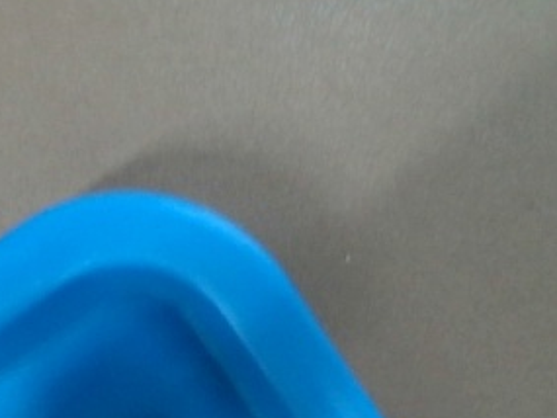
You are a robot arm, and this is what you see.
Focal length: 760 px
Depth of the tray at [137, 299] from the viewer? around 16.6 centimetres
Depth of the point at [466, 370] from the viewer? around 18.3 centimetres
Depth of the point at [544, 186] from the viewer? around 18.2 centimetres
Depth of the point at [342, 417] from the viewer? around 14.9 centimetres
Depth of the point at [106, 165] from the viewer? around 17.1 centimetres
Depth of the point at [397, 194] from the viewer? around 17.8 centimetres
